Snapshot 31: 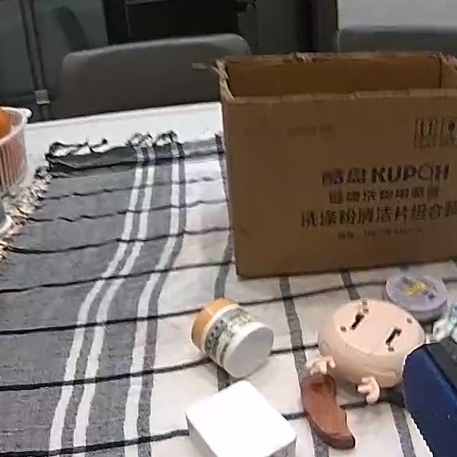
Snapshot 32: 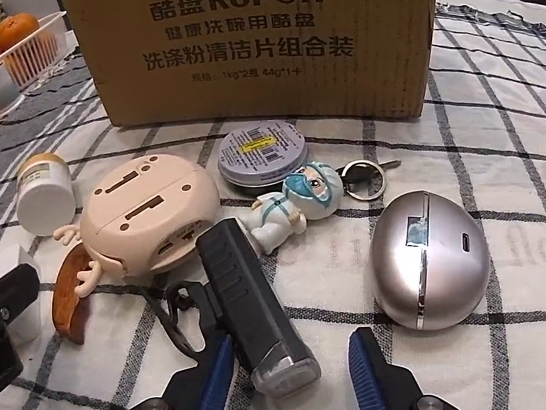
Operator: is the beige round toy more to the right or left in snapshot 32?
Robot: Left
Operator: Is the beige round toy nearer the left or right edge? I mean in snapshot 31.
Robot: Right
